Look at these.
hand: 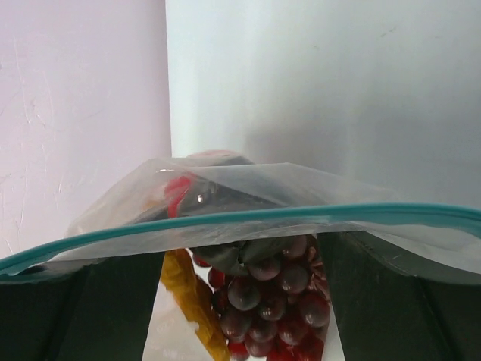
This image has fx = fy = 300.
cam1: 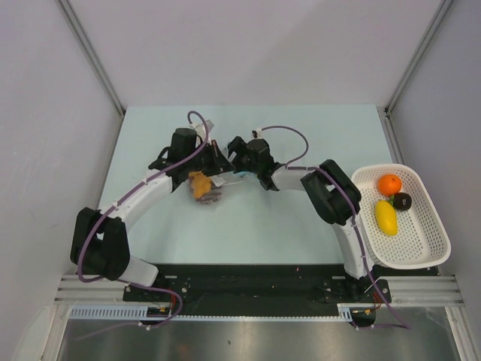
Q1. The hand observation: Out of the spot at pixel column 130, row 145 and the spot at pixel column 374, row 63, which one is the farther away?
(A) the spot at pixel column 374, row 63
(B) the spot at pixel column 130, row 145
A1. (B) the spot at pixel column 130, row 145

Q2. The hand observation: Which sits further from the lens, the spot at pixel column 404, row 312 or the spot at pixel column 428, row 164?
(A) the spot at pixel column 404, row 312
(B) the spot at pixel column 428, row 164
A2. (B) the spot at pixel column 428, row 164

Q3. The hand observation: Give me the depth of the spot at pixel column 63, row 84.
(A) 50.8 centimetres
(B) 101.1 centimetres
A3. (A) 50.8 centimetres

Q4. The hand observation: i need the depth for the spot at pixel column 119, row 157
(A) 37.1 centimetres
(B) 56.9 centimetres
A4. (B) 56.9 centimetres

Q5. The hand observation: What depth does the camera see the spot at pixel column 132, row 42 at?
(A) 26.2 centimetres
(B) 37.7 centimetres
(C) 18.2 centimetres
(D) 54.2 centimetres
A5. (D) 54.2 centimetres

